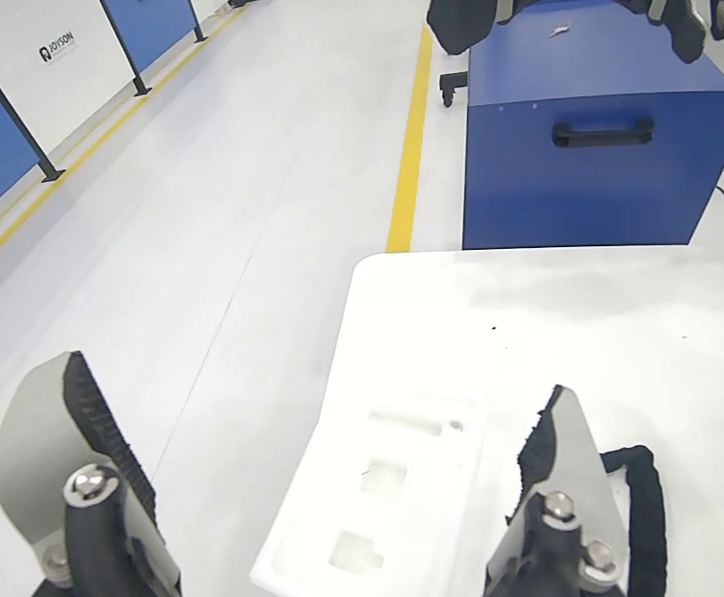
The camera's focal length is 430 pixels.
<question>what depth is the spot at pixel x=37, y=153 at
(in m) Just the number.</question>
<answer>2.932</answer>
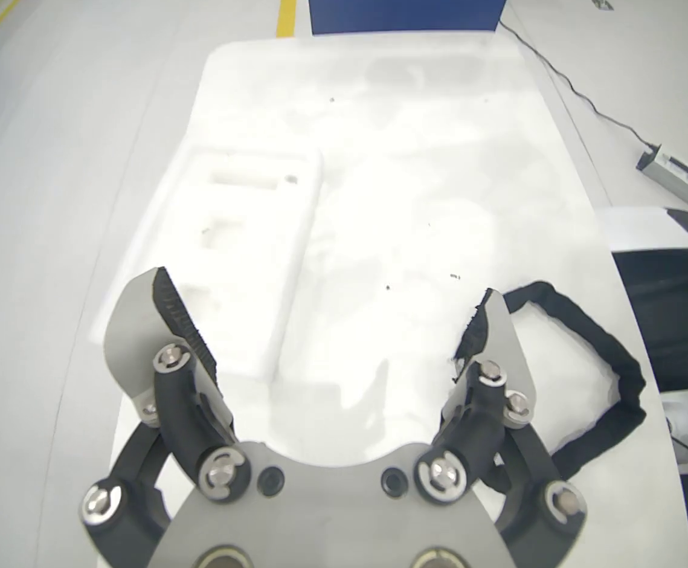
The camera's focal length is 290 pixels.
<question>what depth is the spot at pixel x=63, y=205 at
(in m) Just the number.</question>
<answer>1.141</answer>
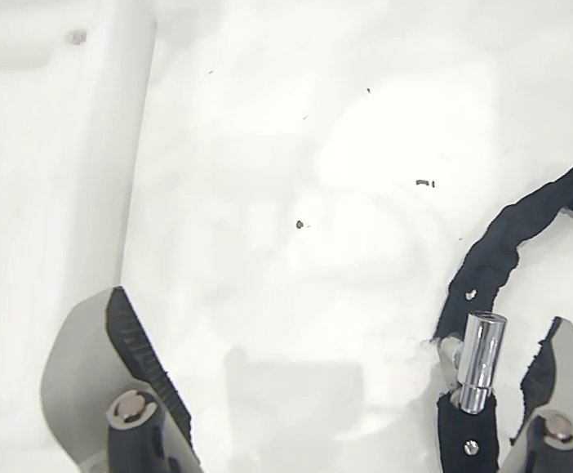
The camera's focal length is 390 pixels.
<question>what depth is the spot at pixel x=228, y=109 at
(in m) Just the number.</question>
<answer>0.290</answer>
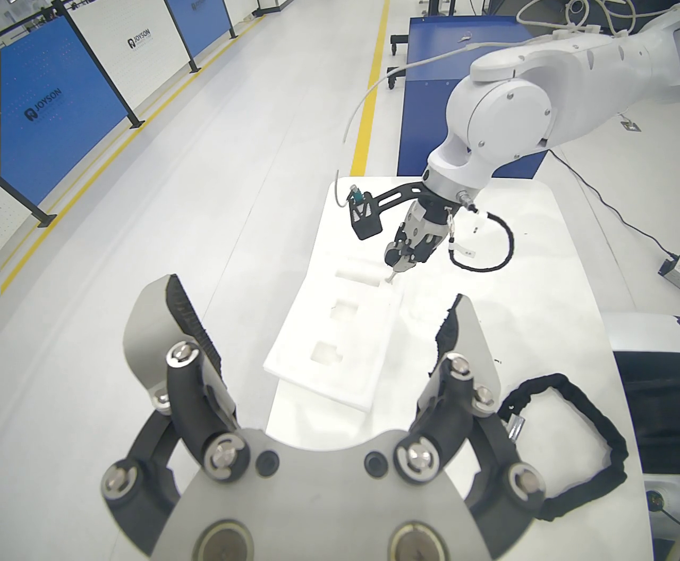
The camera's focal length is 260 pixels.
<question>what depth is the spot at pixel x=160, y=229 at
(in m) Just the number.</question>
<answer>1.706</answer>
